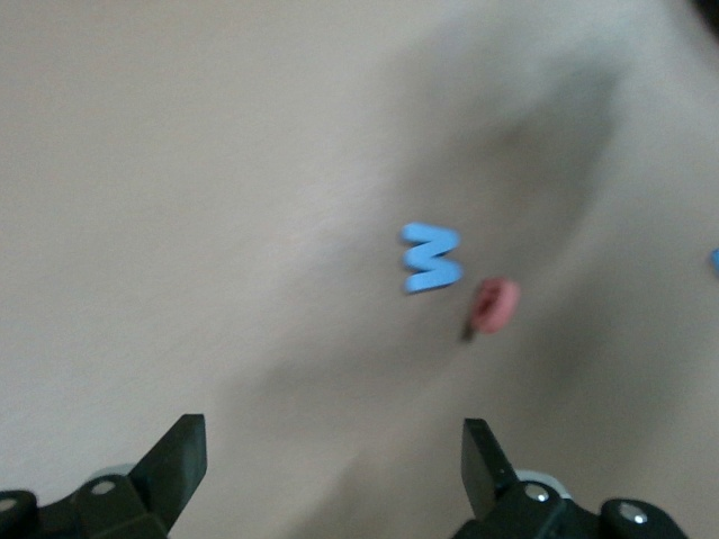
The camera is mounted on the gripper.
Measured in 3D, the distance from pixel (x=445, y=134) to pixel (x=259, y=450) is 8 inches.
As the crow flies, pixel (x=387, y=225) to pixel (x=440, y=17) is 6 inches.
Of pixel (x=445, y=134) and pixel (x=259, y=450), the camera is farther from pixel (x=445, y=134).
